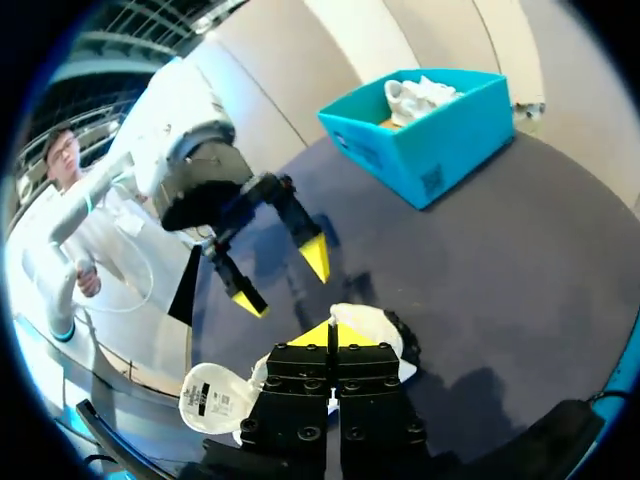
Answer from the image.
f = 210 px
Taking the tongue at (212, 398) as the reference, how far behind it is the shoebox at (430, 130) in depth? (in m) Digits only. 0.086
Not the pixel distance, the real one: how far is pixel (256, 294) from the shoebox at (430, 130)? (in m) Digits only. 0.295
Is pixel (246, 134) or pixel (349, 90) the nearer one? pixel (349, 90)
